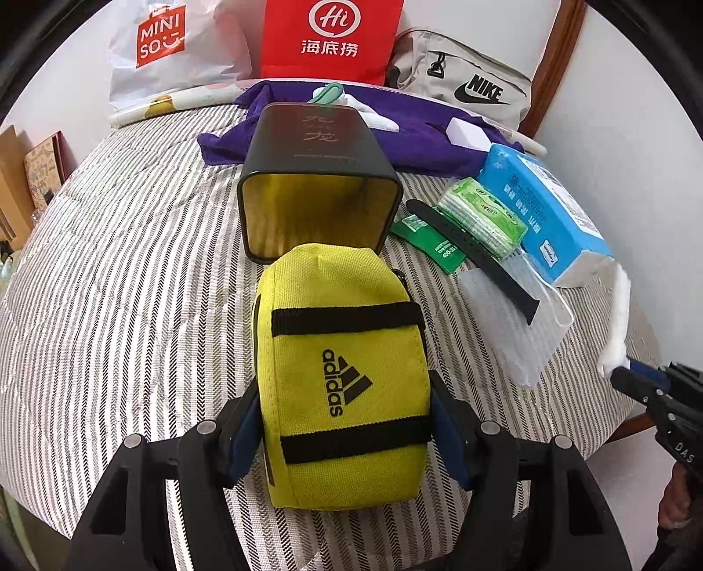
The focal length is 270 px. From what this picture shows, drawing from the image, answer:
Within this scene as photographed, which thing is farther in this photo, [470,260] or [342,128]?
[470,260]

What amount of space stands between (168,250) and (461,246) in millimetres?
207

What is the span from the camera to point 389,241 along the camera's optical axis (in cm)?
18.2

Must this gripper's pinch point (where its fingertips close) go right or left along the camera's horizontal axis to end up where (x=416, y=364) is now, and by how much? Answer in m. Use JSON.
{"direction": "right", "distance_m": 0.028}

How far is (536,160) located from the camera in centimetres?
22.6

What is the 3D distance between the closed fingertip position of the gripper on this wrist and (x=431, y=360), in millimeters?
47

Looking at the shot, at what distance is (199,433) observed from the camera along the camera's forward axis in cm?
6.9

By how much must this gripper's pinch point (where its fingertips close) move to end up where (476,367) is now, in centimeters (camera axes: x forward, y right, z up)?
(1.2, 7.6, -0.2)

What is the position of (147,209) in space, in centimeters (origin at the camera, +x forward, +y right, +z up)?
(16.4, -16.2, 7.8)

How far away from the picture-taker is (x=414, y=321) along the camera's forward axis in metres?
0.11

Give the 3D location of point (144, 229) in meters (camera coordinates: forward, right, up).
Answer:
(0.154, -0.151, 0.057)

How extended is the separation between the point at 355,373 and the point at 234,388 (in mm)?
60

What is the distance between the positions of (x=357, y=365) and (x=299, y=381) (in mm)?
22

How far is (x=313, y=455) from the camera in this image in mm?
83

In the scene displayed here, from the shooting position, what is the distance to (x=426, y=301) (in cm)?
16.0

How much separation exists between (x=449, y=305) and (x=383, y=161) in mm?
95

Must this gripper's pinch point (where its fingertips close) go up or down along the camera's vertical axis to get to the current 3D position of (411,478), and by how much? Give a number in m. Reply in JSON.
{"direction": "down", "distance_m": 0.032}

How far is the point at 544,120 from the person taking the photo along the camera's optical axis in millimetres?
484

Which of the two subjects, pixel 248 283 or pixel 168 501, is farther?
pixel 248 283

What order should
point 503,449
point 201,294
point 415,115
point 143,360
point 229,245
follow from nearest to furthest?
point 503,449
point 143,360
point 201,294
point 229,245
point 415,115

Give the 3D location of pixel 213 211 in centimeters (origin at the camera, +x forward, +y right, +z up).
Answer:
(17.2, -9.8, 6.8)

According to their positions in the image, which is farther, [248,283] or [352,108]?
[352,108]

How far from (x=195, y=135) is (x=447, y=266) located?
30.8cm

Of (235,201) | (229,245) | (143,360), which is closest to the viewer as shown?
(143,360)

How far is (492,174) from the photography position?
0.23 meters

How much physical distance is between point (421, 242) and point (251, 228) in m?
0.12

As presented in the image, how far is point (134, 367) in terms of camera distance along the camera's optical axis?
4.18 inches
